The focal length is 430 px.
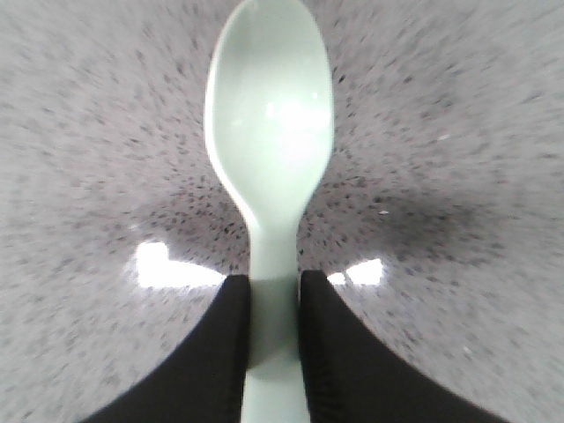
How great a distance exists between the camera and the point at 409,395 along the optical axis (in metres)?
0.065

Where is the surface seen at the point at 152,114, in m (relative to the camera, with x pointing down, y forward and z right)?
(-0.031, 0.176, -0.048)

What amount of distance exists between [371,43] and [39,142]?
13.9 cm

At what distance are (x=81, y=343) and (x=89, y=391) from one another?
0.070 feet

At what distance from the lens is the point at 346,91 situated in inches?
6.85

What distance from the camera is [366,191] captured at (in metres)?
0.177

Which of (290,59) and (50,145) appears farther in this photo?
(50,145)

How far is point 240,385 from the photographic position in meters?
0.084

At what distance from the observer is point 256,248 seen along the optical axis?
11.9cm

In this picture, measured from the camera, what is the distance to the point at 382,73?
0.568 ft

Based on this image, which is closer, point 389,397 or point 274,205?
point 389,397

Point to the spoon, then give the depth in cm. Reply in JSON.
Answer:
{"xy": [269, 132], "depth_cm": 11.6}

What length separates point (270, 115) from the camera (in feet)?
0.378

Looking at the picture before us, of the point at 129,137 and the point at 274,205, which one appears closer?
the point at 274,205

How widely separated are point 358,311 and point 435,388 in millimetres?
116

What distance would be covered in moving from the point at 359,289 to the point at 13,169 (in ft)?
0.492

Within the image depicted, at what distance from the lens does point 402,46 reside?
172 mm

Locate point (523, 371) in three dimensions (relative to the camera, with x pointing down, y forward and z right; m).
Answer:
(0.074, 0.182, 0.103)
